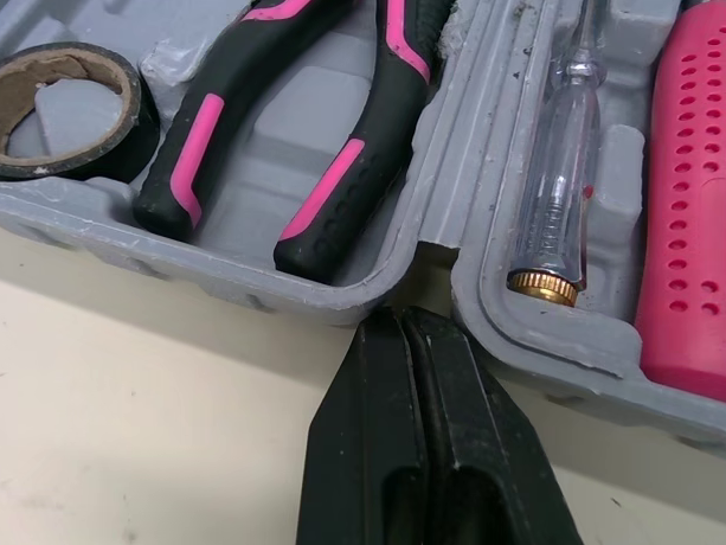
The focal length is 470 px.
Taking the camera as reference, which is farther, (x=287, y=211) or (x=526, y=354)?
(x=287, y=211)

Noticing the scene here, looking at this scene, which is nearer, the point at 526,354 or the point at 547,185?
the point at 526,354

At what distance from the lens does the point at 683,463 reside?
91mm

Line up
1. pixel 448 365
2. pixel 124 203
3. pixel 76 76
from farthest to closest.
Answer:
pixel 76 76 → pixel 124 203 → pixel 448 365

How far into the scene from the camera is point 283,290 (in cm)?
8.4

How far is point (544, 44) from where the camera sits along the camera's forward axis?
106mm

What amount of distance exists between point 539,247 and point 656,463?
49mm

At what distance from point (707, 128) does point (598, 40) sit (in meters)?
0.038

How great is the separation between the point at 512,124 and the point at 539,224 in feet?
0.071

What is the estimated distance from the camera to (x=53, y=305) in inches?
4.32

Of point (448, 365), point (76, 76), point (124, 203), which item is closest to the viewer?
point (448, 365)

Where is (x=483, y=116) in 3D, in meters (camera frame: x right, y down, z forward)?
(0.026, -0.034, 0.101)

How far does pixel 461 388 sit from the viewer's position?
0.224 feet

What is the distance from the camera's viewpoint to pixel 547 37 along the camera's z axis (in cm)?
10.7

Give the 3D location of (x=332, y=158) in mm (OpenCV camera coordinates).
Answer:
(-7, -26, 108)

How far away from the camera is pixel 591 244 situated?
102mm

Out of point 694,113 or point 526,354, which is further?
point 694,113

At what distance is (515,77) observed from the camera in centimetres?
10.2

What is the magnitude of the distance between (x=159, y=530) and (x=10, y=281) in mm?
72

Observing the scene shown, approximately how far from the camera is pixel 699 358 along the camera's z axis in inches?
3.11

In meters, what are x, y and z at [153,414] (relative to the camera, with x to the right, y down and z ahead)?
(-0.044, 0.030, 0.098)

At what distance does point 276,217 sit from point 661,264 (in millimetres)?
80

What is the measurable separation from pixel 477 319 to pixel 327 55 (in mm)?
83
